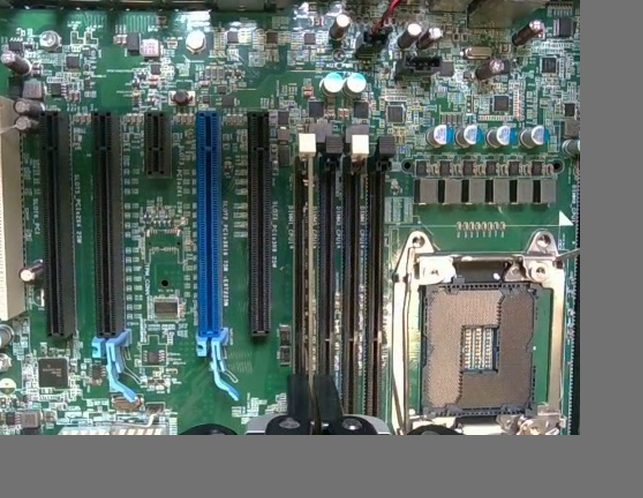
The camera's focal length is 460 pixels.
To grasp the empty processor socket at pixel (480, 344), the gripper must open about 0.05 meters.
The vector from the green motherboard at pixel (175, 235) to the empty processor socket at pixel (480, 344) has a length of 0.14 meters.
